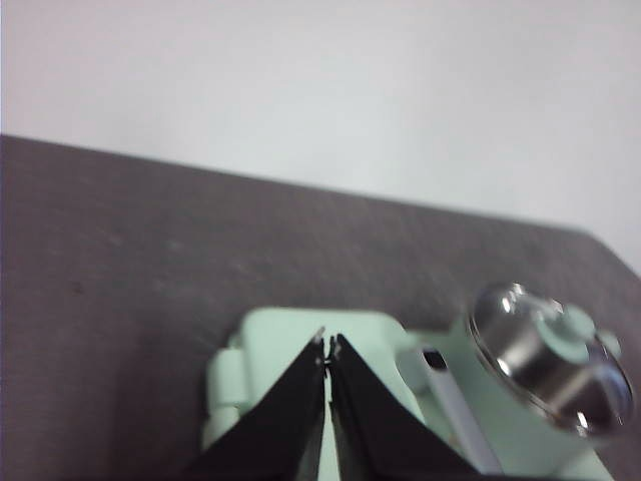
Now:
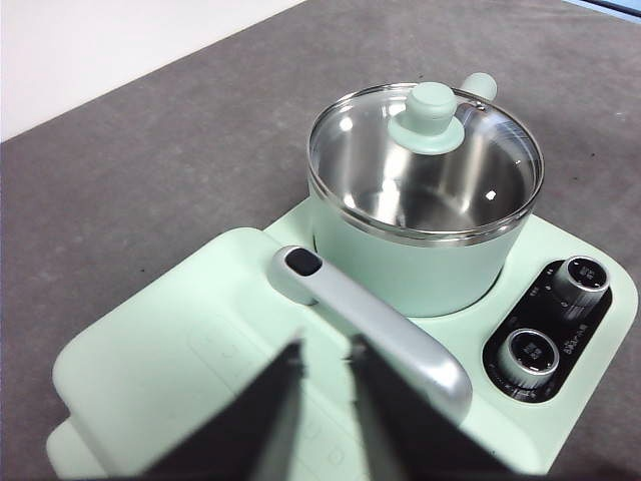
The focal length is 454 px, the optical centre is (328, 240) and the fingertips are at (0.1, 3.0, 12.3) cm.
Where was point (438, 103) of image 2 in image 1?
[583, 327]
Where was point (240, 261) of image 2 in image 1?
[381, 335]
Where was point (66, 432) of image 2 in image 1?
[235, 358]
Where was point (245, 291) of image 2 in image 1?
[376, 354]
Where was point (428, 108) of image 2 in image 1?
[573, 325]
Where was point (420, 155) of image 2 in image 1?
[548, 350]
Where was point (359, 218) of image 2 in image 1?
[487, 359]
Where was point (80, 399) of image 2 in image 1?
[256, 347]
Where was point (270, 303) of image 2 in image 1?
[389, 373]
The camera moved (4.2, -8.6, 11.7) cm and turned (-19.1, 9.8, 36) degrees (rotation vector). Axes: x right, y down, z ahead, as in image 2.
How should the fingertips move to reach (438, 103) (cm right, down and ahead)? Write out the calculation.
In image 1: (583, 327)
Lens distortion: small
Corrected for the turn = (583, 327) rotated by (19.1, -9.8, -36) degrees = (458, 44)
Shift in y = 44 - 103 = -59 px
Pixels from centre = 44 - 240 = -196 px
Depth = (focal length * move down - pixels from centre * move ahead) / shift = (454 * (-8.6) - (-196) * 11.7) / (-59) = (-3904.4 - (-2293.2)) / (-59) = -1611.2 / (-59) = 27.3 cm
Right of the camera = (x - centre x) * depth / focal length = (438 - 328) * 27.3 / 454 = 6.6 cm
Down from the camera = (y - centre y) * depth / focal length = (103 - 240) * 27.3 / 454 = -8.2 cm
From the fingertips = (right, down, depth) - fingertips = (6.6, -8.2, 27.3) - (0.1, 3.0, 12.3) = (6.5, -11.2, 15.0) cm
If I closed now, would that point be between the fingertips? no
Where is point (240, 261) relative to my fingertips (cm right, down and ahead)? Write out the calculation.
In image 1: (381, 335)
Lens distortion: small
Corrected for the turn = (381, 335) rotated by (19.1, -9.8, -36) degrees = (306, 166)
Shift in y = 166 - 261 = -95 px
Pixels from centre = 166 - 240 = -74 px
Depth = (focal length * move down - pixels from centre * move ahead) / shift = (454 * (-8.6) - (-74) * 11.7) / (-95) = (-3904.4 - (-865.8)) / (-95) = -3038.6 / (-95) = 32.0 cm
Right of the camera = (x - centre x) * depth / focal length = (240 - 328) * 32.0 / 454 = -6.2 cm
Down from the camera = (y - centre y) * depth / focal length = (261 - 240) * 32.0 / 454 = 1.5 cm
From the fingertips = (right, down, depth) - fingertips = (-6.2, 1.5, 32.0) - (0.1, 3.0, 12.3) = (-6.3, -1.5, 19.7) cm
If I closed now, would that point be between the fingertips? no
